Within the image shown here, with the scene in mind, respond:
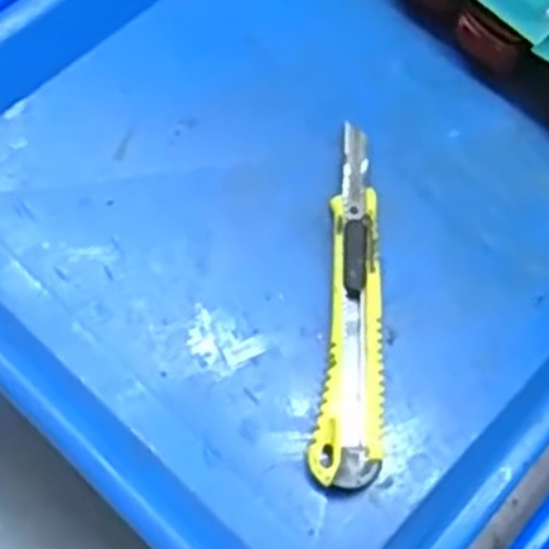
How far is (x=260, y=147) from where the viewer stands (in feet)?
1.152

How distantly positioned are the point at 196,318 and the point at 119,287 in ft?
0.100

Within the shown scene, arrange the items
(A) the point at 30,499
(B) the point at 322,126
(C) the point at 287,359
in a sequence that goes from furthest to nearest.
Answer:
(A) the point at 30,499
(B) the point at 322,126
(C) the point at 287,359

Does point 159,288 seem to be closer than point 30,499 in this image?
Yes

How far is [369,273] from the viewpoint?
12.73 inches

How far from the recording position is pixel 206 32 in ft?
1.212

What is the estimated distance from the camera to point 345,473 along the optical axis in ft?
0.967

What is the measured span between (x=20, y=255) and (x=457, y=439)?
0.172 metres

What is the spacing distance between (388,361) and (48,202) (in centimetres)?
13.9

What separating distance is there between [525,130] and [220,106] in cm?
12.5

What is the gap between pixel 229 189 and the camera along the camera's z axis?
13.58 inches

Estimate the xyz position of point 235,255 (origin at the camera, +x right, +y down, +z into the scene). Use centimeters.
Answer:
(-1.4, -0.7, 33.6)

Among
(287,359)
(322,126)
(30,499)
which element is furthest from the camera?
(30,499)

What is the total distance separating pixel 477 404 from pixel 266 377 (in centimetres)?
7.7

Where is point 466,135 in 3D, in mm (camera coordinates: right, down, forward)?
(79, -57, 356)

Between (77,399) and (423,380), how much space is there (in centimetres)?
12.1

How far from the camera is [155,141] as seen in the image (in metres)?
0.353

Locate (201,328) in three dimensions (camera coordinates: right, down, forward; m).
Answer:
(-0.026, 0.020, 0.324)

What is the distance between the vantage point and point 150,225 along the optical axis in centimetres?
34.1

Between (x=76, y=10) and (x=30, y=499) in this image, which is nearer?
(x=76, y=10)

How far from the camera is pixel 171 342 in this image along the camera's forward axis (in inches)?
12.68

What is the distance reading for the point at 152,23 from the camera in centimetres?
36.8
